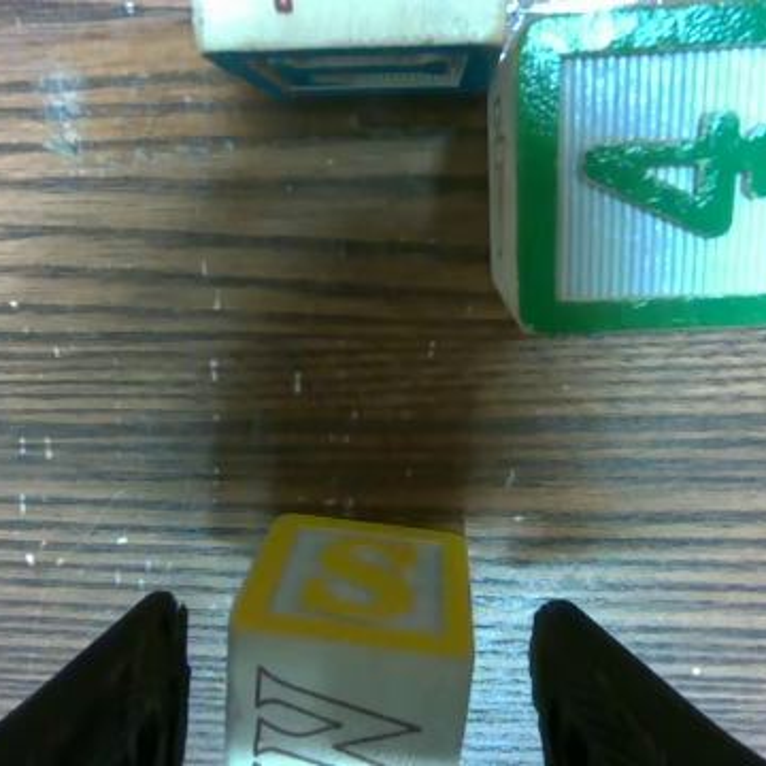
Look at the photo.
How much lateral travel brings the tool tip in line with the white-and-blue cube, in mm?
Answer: 2 mm left.
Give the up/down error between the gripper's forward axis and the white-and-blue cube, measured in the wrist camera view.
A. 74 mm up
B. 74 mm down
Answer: A. 74 mm up
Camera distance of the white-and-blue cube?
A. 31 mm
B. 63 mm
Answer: B. 63 mm
